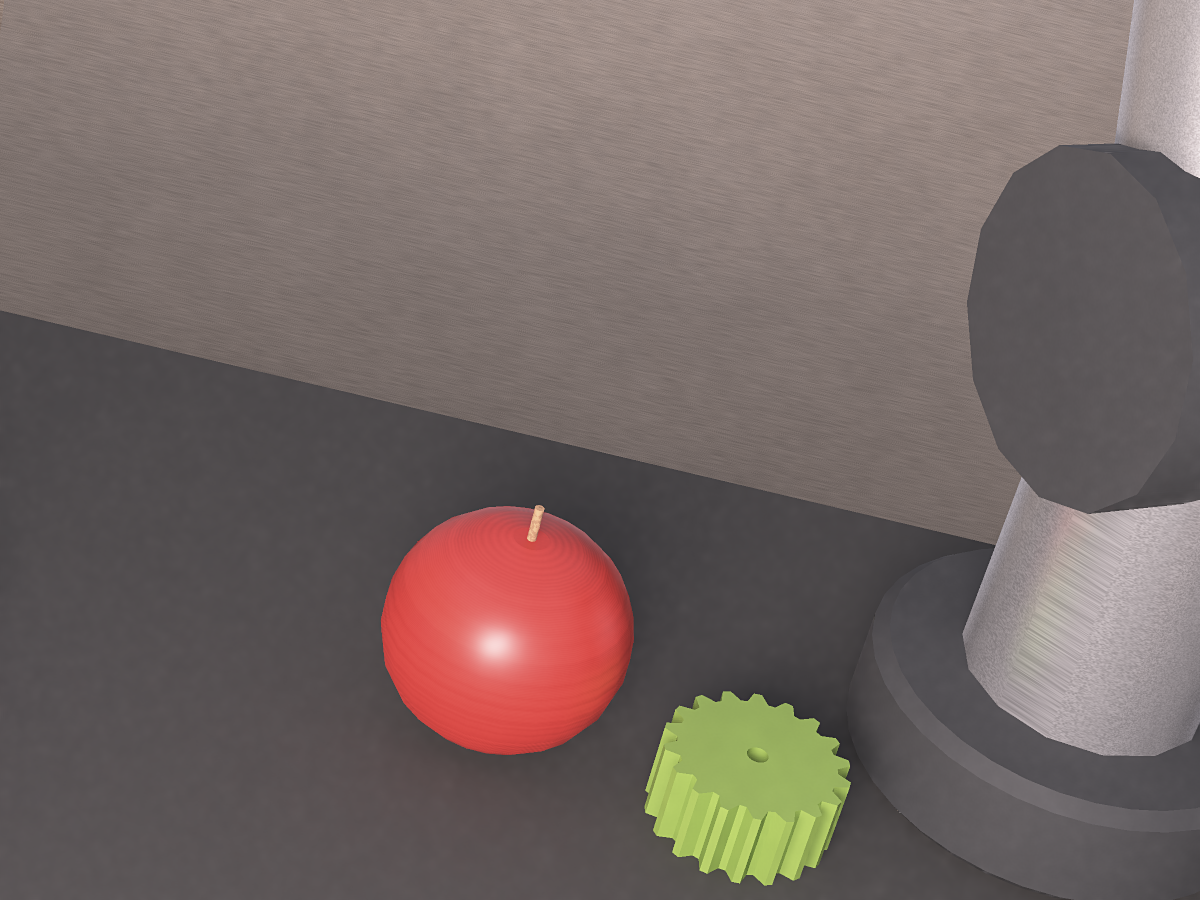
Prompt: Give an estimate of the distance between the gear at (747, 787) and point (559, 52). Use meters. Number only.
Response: 1.19

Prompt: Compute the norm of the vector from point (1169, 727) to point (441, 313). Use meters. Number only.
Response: 1.27

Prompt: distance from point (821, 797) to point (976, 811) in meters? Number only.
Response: 0.04

